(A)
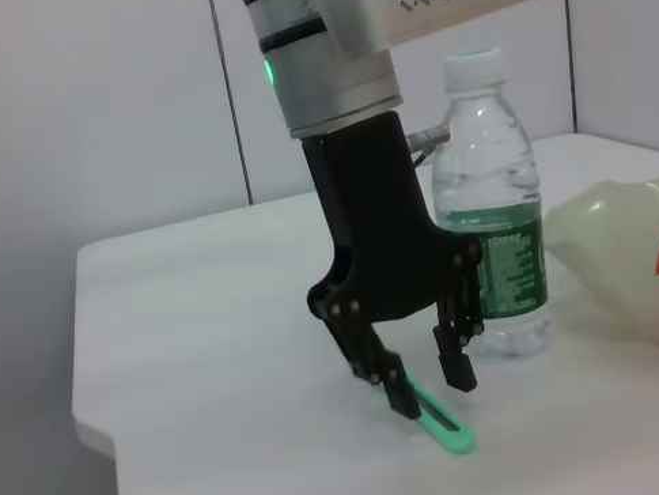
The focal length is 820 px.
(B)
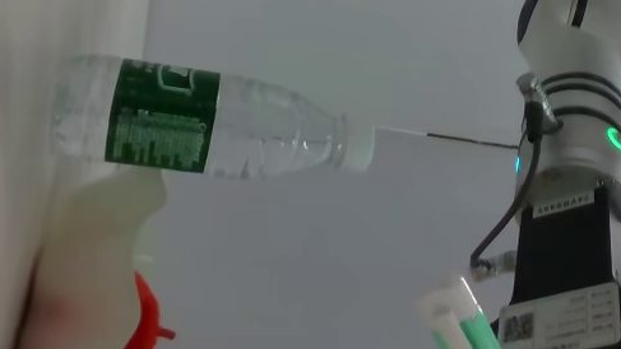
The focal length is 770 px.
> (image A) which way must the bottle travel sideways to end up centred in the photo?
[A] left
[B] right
[A]
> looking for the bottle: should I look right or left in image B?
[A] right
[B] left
[B]
